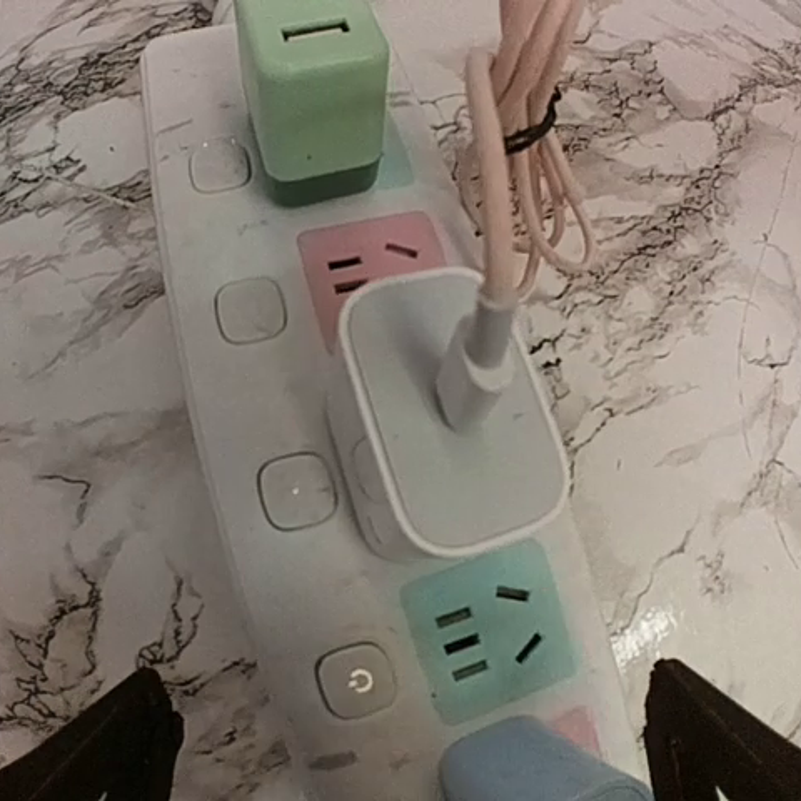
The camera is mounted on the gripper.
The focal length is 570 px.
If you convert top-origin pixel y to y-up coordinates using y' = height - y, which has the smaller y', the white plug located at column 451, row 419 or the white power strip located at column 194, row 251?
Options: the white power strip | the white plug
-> the white plug
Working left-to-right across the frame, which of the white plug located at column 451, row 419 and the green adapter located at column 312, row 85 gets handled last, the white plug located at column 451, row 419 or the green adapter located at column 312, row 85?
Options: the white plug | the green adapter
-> the white plug
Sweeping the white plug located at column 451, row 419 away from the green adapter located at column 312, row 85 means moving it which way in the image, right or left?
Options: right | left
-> right
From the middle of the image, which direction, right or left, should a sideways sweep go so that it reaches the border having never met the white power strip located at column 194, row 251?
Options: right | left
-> right
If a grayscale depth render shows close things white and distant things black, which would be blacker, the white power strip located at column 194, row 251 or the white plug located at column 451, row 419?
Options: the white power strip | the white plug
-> the white power strip
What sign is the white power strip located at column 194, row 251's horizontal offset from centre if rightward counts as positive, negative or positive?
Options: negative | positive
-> negative
